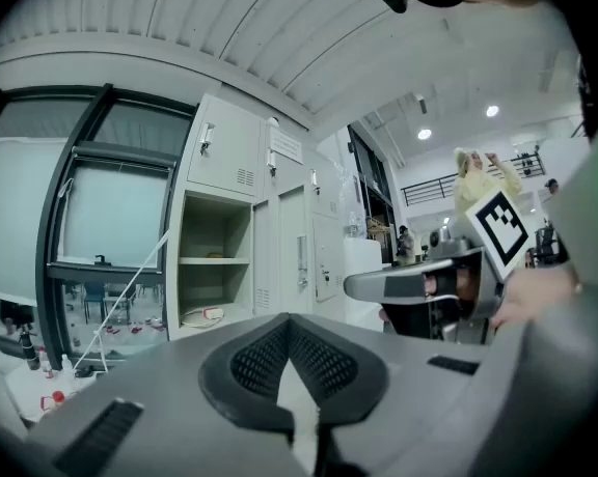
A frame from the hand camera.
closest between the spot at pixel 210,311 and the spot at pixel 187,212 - The spot at pixel 210,311
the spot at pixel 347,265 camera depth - 982 mm
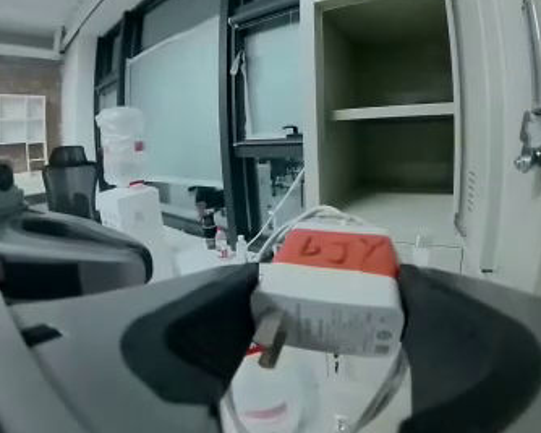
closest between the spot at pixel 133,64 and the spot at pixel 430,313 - The spot at pixel 430,313
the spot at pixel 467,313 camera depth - 52 mm
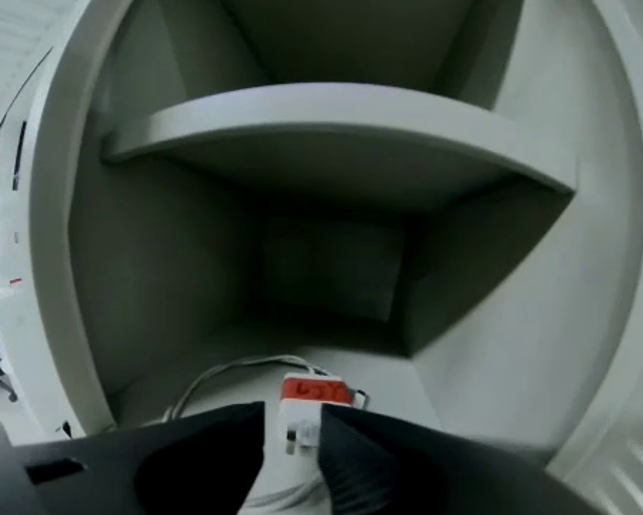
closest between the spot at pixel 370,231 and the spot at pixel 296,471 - The spot at pixel 296,471
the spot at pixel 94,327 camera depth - 89 mm
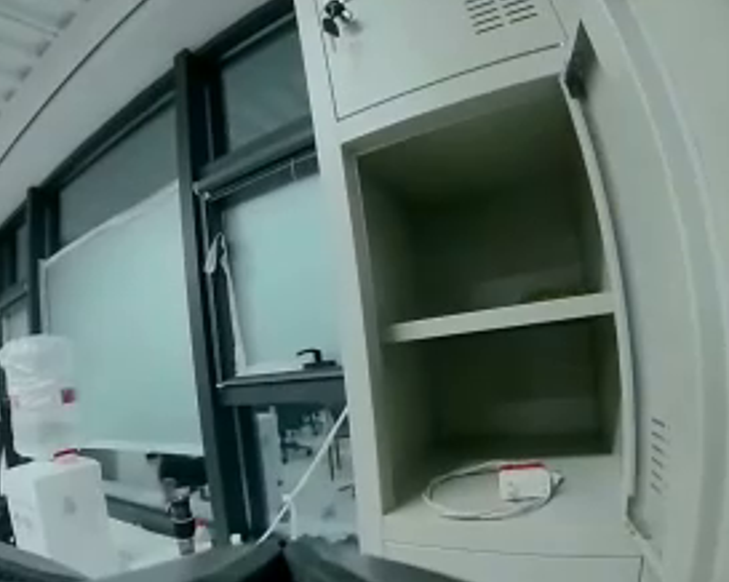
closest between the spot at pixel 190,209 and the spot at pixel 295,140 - The spot at pixel 295,140
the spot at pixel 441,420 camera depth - 800 mm
